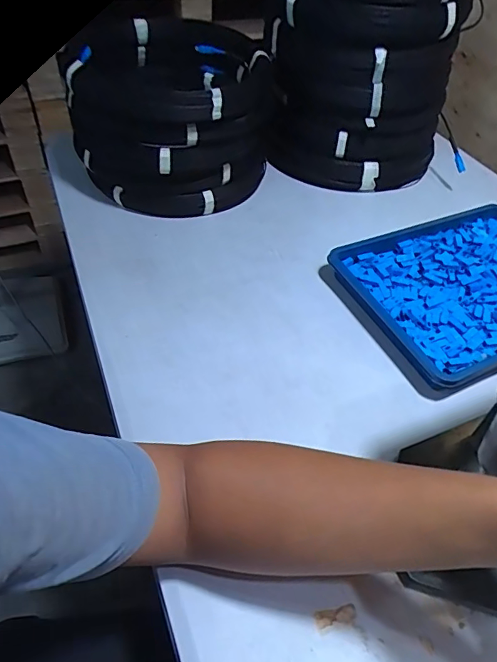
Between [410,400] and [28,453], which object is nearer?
[28,453]

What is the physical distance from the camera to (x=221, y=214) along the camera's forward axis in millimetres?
719

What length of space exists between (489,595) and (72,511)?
32.9 cm

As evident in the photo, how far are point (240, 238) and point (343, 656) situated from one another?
0.503 metres

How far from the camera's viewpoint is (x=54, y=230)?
154.9cm

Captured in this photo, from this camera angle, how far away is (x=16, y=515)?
9.47 inches

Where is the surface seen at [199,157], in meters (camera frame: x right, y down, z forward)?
(-0.065, -0.232, 0.630)

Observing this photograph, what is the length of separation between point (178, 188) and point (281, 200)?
0.181 m

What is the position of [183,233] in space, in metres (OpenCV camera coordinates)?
(-0.094, -0.140, 0.681)

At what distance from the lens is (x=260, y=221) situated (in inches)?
28.27

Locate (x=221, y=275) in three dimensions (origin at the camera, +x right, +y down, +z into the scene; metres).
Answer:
(-0.035, -0.073, 0.626)

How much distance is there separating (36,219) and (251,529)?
4.815ft

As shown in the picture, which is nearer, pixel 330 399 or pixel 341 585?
pixel 341 585

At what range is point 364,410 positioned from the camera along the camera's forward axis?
507 mm

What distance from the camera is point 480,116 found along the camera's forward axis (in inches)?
39.31

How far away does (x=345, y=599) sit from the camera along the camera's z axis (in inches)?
14.92

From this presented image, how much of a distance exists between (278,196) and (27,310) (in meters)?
0.995

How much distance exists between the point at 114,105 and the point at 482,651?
2.087 ft

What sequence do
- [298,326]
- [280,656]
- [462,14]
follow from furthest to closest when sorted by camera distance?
[462,14]
[298,326]
[280,656]

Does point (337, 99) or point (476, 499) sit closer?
point (476, 499)

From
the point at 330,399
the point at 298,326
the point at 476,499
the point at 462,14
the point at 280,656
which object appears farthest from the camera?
the point at 462,14

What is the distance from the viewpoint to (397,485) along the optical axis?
27.8cm

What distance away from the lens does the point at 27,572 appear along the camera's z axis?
258 mm
